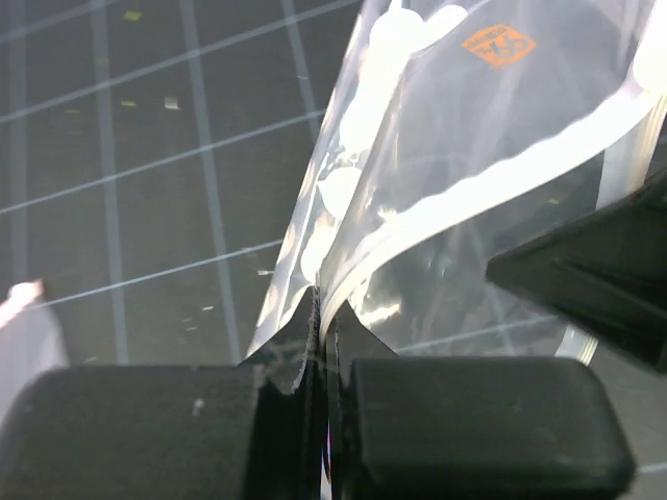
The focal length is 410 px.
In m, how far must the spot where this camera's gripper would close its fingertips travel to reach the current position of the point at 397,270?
0.17

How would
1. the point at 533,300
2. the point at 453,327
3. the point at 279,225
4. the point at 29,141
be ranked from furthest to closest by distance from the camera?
the point at 29,141, the point at 279,225, the point at 453,327, the point at 533,300

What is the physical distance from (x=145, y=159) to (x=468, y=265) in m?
0.31

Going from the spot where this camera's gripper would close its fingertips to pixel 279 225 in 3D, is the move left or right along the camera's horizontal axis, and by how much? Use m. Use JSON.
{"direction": "left", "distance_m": 0.043}

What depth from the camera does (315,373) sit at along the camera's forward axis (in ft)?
0.28

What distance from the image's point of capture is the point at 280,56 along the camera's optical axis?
387mm

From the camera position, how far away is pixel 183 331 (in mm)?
345

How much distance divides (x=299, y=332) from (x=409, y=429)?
72 millimetres

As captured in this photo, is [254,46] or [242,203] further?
[254,46]

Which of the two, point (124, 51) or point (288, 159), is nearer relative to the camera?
point (288, 159)

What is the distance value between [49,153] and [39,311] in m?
0.16

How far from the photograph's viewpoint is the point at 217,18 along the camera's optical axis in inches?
16.20

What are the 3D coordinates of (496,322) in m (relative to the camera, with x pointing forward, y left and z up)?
(0.301, -0.119, -0.052)

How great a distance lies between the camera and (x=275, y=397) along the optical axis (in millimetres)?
42

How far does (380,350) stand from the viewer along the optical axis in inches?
3.55

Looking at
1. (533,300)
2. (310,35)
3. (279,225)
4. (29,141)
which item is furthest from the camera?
(29,141)

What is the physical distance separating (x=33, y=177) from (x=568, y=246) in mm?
477

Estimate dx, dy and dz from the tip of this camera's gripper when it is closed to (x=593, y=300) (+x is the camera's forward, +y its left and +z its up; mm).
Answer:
(13, -107, -1)

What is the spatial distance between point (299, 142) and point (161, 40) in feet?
0.66

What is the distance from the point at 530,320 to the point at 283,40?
0.33 meters

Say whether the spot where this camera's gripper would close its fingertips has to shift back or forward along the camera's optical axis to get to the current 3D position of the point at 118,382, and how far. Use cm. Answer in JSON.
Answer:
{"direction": "back", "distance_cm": 11.6}

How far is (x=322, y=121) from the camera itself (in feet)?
1.20

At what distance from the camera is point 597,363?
0.28m

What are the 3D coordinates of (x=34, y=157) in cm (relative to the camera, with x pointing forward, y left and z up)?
(41.7, 30.9, 9.8)

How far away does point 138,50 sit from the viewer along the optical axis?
0.42 meters

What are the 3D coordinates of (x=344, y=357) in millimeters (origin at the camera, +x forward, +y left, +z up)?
(85, -2, -22)

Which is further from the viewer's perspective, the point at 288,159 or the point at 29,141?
the point at 29,141
